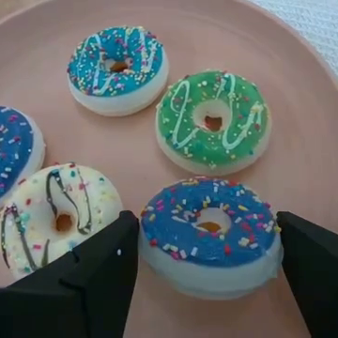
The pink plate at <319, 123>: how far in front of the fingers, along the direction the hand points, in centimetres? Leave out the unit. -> 2.7
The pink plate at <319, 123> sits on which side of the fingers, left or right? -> right
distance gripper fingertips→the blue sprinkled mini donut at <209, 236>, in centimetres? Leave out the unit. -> 1.4
